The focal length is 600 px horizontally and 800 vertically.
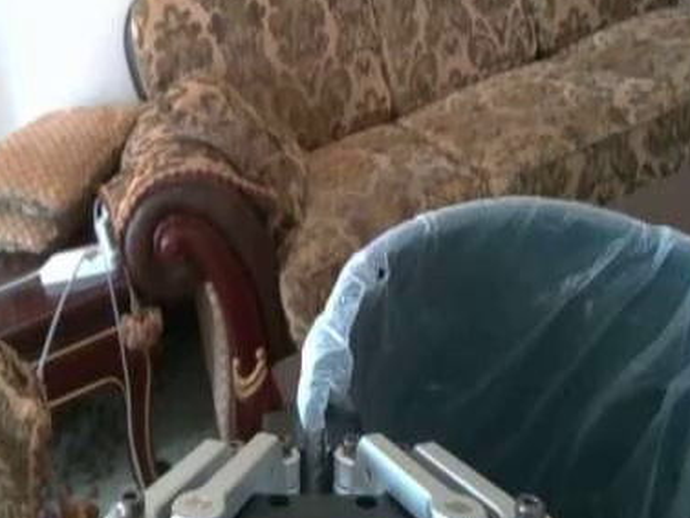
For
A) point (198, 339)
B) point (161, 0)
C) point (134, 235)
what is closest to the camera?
point (134, 235)

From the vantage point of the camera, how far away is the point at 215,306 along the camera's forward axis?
4.545 ft

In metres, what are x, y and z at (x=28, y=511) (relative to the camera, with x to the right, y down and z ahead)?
(-0.425, 0.254, 0.762)

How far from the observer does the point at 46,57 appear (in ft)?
6.23

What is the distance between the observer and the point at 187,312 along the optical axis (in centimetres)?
139.8

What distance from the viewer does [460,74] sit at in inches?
77.76

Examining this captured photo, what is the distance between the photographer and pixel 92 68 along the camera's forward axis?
1.95m

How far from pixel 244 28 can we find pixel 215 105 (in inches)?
17.21

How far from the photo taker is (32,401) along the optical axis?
0.80 meters

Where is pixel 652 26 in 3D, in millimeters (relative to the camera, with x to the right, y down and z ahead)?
(947, -545, 1939)

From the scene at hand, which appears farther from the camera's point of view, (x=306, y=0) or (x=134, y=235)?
(x=306, y=0)

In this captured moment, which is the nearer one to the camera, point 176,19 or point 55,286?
point 55,286

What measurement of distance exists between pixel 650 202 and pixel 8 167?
1534mm

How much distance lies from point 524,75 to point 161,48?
3.654ft

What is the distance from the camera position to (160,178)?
1265 mm

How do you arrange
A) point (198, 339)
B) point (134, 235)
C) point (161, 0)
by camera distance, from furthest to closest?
point (161, 0) → point (198, 339) → point (134, 235)

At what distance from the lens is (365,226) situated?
55.52 inches

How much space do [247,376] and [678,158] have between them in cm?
113.7

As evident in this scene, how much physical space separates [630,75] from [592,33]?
36.7 centimetres

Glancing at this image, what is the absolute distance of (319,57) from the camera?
72.79 inches

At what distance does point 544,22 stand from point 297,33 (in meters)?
0.84

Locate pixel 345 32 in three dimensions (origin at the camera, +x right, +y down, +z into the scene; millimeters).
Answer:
(-4, -539, 1871)

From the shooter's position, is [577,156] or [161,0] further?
[161,0]
